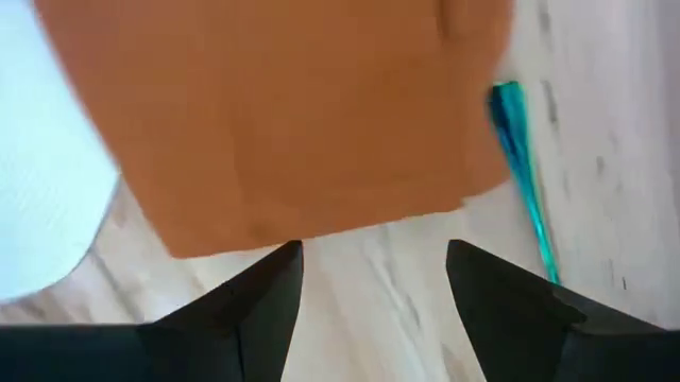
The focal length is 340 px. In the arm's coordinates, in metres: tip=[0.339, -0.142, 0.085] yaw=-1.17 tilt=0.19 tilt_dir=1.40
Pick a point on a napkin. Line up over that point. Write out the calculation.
Napkin: at (298, 117)
Spot straight below the gripper: (385, 189)
Offset right in the picture ~ -0.047 m
Offset up in the picture ~ 0.037 m
Picture right, in the arm's axes = (cos(yaw), sin(yaw)) = (cos(-1.17), sin(-1.17)) = (0.390, -0.921)
Picture up, in the arm's axes = (-sin(yaw), cos(yaw)) = (0.921, 0.390)
Move = offset right * picture right + offset up * picture up = -0.047 * (0.390, -0.921) + 0.037 * (0.921, 0.390) = (0.016, 0.058) m
Target = tip + move = (0.339, -0.142) + (0.016, 0.058) = (0.355, -0.084) m
Length of the move = sqrt(0.016**2 + 0.058**2) = 0.060 m
Lined up to begin with (within 0.02 m)? 0.060 >= 0.02, so no
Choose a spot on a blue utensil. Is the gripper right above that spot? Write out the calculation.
Blue utensil: at (523, 169)
Spot straight below the gripper: (385, 189)
Offset right in the picture ~ 0.070 m
Offset up in the picture ~ 0.013 m
Picture right, in the arm's axes = (cos(yaw), sin(yaw)) = (cos(-1.17), sin(-1.17)) = (0.390, -0.921)
Picture up, in the arm's axes = (-sin(yaw), cos(yaw)) = (0.921, 0.390)
Move = offset right * picture right + offset up * picture up = 0.070 * (0.390, -0.921) + 0.013 * (0.921, 0.390) = (0.039, -0.059) m
Target = tip + move = (0.339, -0.142) + (0.039, -0.059) = (0.378, -0.201) m
Length of the move = sqrt(0.039**2 + (-0.059)**2) = 0.071 m
Lined up (within 0.02 m)? 0.071 >= 0.02, so no
